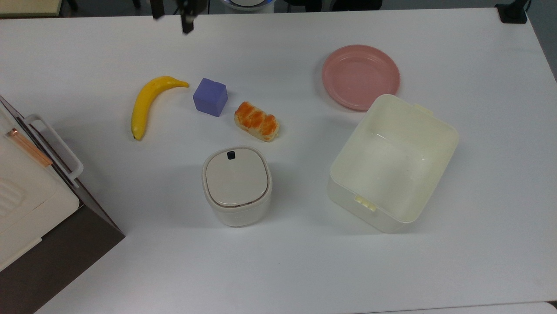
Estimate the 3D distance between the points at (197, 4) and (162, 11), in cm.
10.8
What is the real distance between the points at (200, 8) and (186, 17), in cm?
3.0
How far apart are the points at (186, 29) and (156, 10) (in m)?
0.06
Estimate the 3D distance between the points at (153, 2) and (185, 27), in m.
0.07
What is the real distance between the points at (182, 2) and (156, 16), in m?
0.08
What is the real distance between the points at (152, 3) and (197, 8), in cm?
9.8
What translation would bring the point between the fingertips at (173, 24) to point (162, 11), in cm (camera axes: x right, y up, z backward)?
-2.0, 2.1, -0.3
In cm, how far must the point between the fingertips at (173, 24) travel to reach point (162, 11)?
2.9
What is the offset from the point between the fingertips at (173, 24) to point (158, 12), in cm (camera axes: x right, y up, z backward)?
-2.4, 1.7, 0.5
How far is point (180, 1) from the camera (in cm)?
58.6
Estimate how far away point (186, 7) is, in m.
0.60
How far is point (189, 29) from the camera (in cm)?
62.4
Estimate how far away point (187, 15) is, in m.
0.60
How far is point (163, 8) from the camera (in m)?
0.65
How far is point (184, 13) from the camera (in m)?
0.60
